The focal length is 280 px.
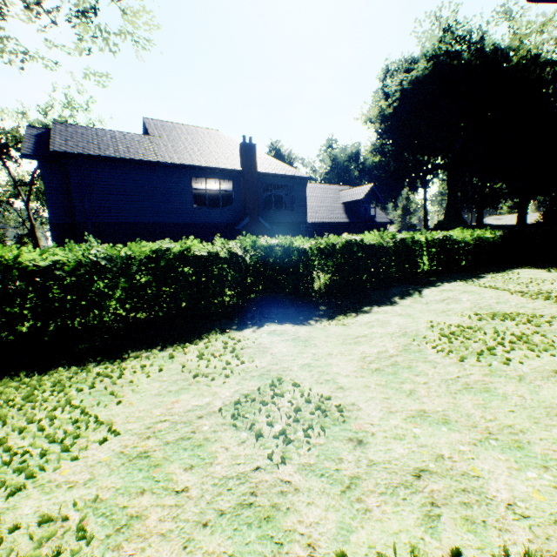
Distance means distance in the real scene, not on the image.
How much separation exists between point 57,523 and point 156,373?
2.73m

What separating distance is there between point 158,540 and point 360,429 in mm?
2172

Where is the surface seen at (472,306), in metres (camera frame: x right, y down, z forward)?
(6.45, 0.94, 9.28)

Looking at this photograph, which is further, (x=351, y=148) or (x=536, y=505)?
(x=351, y=148)

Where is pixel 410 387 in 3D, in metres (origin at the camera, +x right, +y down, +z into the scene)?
(2.17, 1.80, 4.59)

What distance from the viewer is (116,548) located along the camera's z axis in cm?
218

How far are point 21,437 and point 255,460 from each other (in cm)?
308

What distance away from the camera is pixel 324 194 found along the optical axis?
27328 mm

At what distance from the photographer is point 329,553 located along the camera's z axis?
2.06 meters

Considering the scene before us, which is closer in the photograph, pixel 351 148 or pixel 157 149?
pixel 157 149

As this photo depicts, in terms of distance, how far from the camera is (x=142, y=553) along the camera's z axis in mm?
2131

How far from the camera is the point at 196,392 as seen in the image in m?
4.39

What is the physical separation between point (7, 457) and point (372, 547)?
399 centimetres

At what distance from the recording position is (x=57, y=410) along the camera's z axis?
13.4 ft

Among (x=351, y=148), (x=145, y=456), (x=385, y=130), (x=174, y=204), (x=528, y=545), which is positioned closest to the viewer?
(x=528, y=545)

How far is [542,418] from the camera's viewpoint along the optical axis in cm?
367

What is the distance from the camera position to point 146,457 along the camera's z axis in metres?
3.10

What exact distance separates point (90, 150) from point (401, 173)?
1908 inches

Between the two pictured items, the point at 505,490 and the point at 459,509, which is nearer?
the point at 459,509

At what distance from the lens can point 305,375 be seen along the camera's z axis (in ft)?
15.6

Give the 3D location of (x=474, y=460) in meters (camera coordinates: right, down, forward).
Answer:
(2.02, 1.87, 2.86)

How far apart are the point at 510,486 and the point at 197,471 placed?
297cm

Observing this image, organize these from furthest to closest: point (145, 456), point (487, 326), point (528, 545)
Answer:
point (487, 326)
point (145, 456)
point (528, 545)
